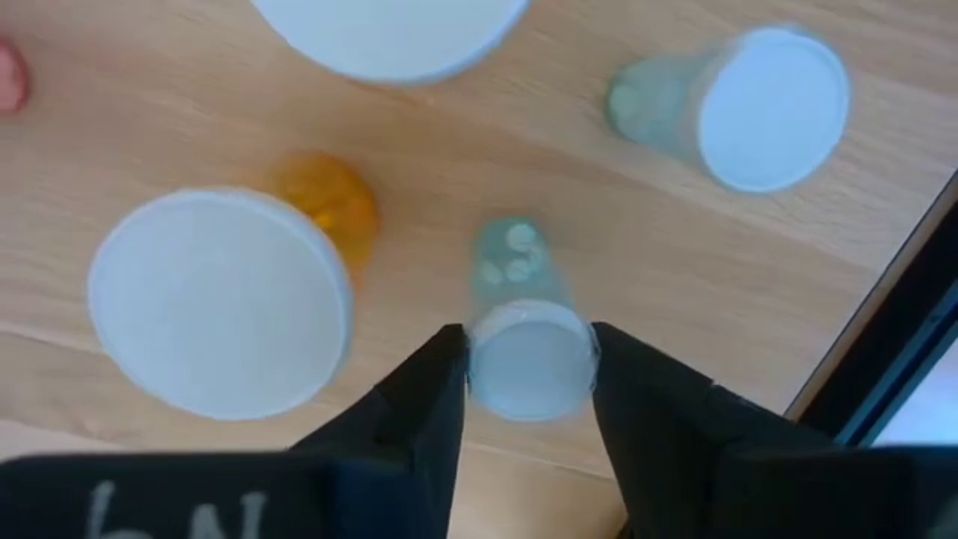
Approaching the orange bottle at [225, 300] to sweep it over to the small pale green bottle at [520, 352]: come at it from the right or left, in camera terms?
Answer:
Left.
If the image were rotated 180 degrees in its own plane, which side of the orange bottle at [225, 300] would the small pale green bottle at [520, 352] be on, right or left?
Answer:
Left.
